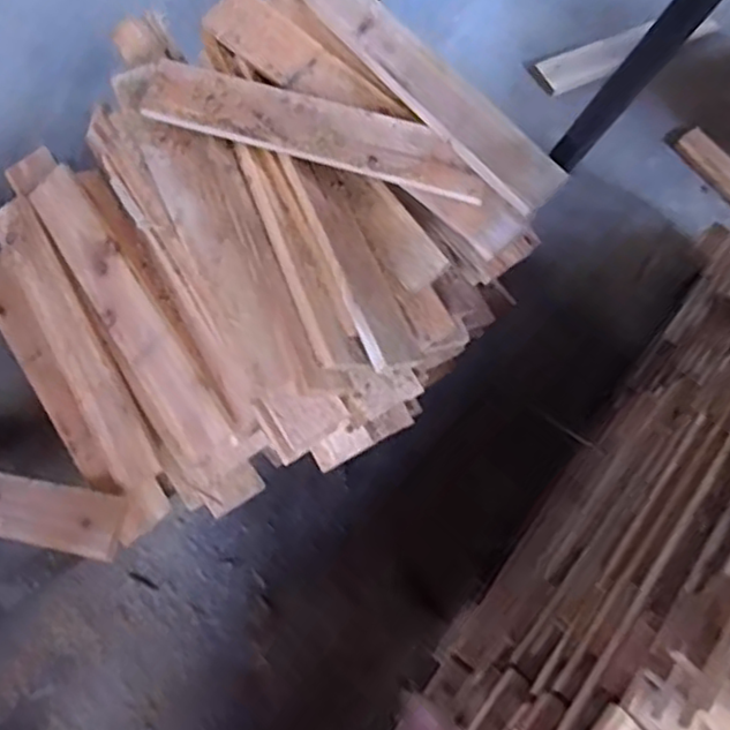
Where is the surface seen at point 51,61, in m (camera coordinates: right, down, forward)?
(-0.653, -0.631, 1.413)

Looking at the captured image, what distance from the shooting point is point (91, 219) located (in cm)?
105.3

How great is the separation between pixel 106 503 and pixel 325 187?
534 millimetres

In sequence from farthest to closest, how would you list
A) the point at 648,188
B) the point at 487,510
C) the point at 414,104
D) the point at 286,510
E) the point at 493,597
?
the point at 648,188, the point at 487,510, the point at 286,510, the point at 493,597, the point at 414,104

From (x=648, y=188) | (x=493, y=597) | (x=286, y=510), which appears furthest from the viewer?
(x=648, y=188)

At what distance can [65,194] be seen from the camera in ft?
3.471

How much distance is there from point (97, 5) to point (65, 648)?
48.94 inches

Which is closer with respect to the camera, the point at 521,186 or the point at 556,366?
the point at 521,186

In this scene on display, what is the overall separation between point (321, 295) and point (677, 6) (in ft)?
1.648

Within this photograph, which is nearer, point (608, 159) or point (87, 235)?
point (87, 235)

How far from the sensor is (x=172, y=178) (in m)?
0.952

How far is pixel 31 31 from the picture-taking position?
4.700 ft

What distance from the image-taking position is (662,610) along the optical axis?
77.5 centimetres

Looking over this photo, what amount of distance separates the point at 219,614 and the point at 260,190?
26.78 inches

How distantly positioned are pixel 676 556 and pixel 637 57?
520mm

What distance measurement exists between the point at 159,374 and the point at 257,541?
360mm

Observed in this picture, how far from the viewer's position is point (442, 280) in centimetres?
101.2

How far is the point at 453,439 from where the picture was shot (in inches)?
60.33

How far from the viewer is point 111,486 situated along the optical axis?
1075mm

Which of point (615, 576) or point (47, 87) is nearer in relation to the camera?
point (615, 576)

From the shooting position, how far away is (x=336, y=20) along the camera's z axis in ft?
3.193

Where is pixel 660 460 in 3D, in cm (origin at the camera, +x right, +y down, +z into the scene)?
(35.7, 11.0, 98.7)

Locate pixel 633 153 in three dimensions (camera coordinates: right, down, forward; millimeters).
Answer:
(584, -470, 1653)
